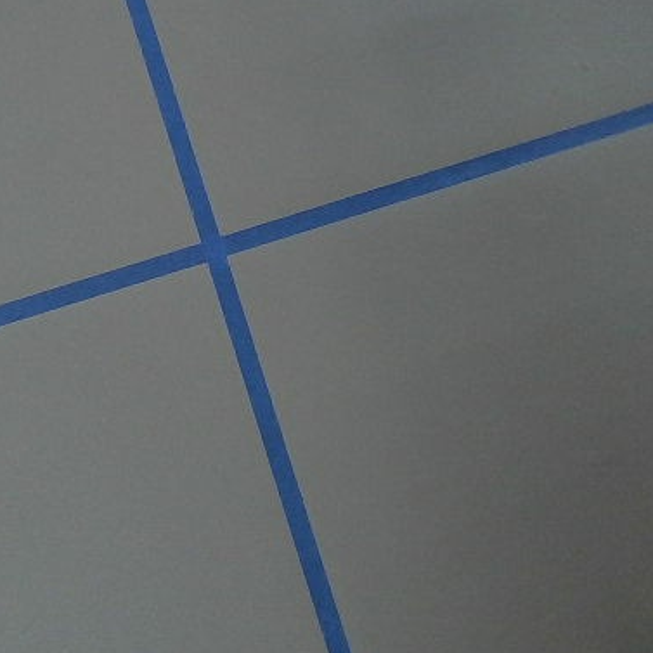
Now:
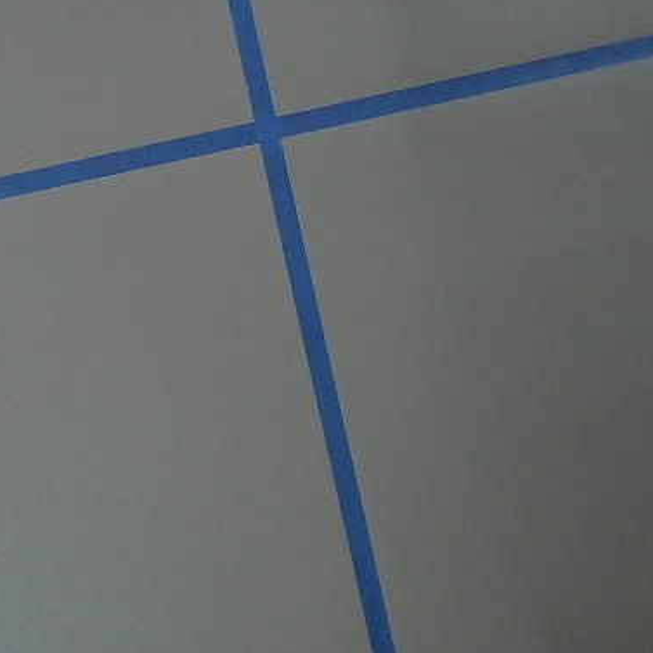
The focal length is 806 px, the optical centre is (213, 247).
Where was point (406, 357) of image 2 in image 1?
[363, 452]
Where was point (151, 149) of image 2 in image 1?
[108, 277]
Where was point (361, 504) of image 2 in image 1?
[334, 600]
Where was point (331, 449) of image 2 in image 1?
[301, 548]
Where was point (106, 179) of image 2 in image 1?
[69, 308]
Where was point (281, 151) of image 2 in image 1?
[228, 268]
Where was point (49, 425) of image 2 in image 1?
[31, 547]
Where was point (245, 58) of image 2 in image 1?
[188, 185]
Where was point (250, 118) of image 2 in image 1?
[197, 240]
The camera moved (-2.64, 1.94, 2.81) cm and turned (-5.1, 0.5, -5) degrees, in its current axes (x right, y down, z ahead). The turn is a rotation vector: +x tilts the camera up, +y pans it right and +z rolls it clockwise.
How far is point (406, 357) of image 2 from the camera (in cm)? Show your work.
In image 1: (363, 452)
Lens distortion: small
Without the rotation = (363, 452) rotated by (5.1, -0.5, 5) degrees = (338, 389)
Parallax in x = 338 - 406 = -68 px
Pixels from centre = 338 - 213 = 125 px
Depth = (focal length * move right - pixels from centre * move ahead) / parallax = (806 * (-2.64) - 125 * 2.81) / (-68) = (-2127.84 - 351.25) / (-68) = -2479.09 / (-68) = 36.5 cm
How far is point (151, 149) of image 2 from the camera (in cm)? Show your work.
In image 1: (108, 277)
Lens distortion: small
Without the rotation = (108, 277) rotated by (5.1, -0.5, 5) degrees = (102, 196)
Parallax in x = 102 - 151 = -49 px
Pixels from centre = 102 - 213 = -111 px
Depth = (focal length * move right - pixels from centre * move ahead) / parallax = (806 * (-2.64) - (-111) * 2.81) / (-49) = (-2127.84 - (-311.91)) / (-49) = -1815.93 / (-49) = 37.1 cm
